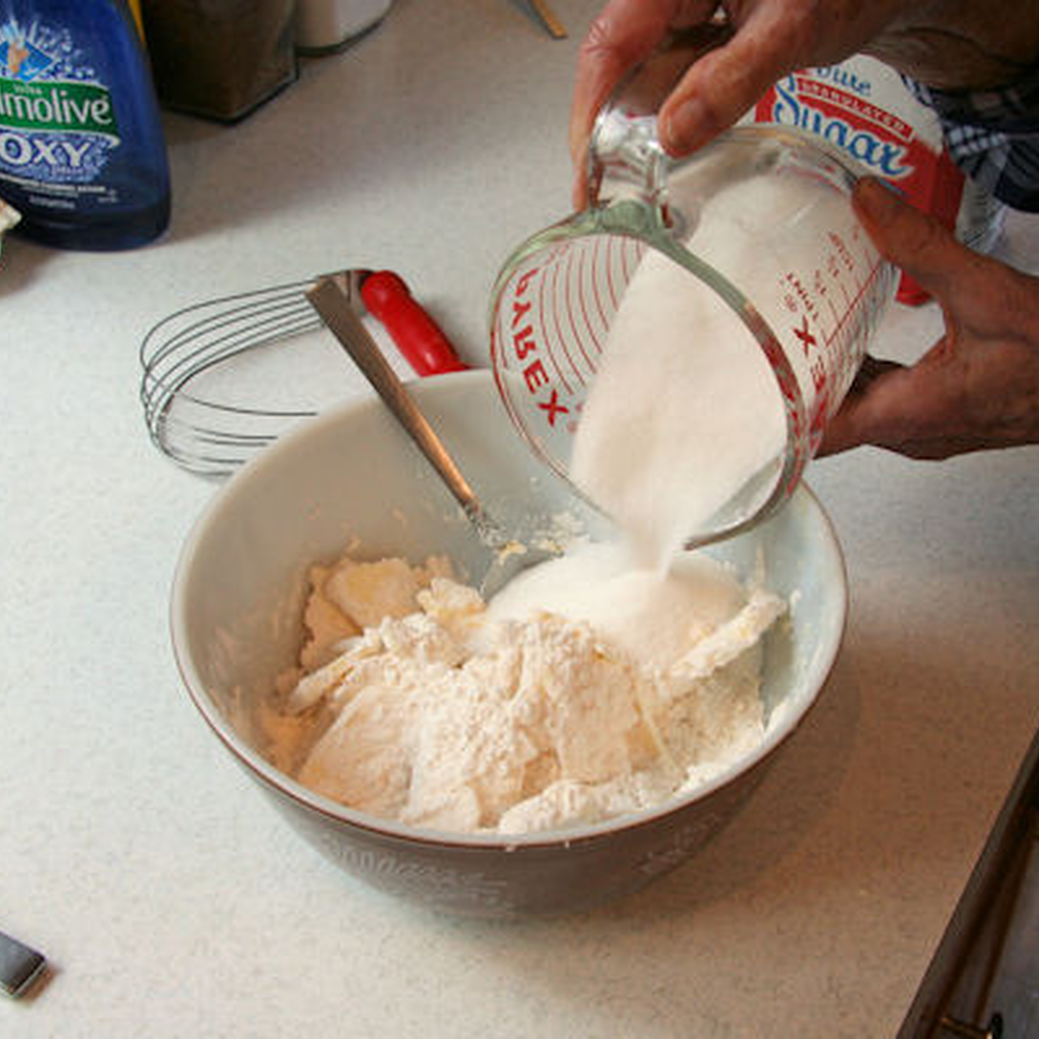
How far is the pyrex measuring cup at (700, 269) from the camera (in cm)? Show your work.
Edge pixels: (825, 140), (592, 515)
True size parallel to the image plane ≈ 20.8 cm
Size in pixels = √((825 − 592)² + (515 − 140)²) = 441 px
Focal length ≈ 1250 px
Depth = focal length × true size / size in pixels = 1250 × 20.8 / 441 = 59.0 cm
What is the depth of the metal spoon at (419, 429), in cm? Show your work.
Edge pixels: (336, 275), (518, 575)
True size parallel to the image plane ≈ 21.1 cm
Size in pixels = √((518 − 336)² + (575 − 275)²) = 351 px
Depth = focal length × true size / size in pixels = 1250 × 21.1 / 351 = 75.1 cm
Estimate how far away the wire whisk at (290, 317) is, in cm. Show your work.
Edge pixels: (145, 431), (421, 304)
True size parallel to the image plane ≈ 22.5 cm
Size in pixels = √((421 − 145)² + (431 − 304)²) = 304 px
Depth = focal length × true size / size in pixels = 1250 × 22.5 / 304 = 92.5 cm
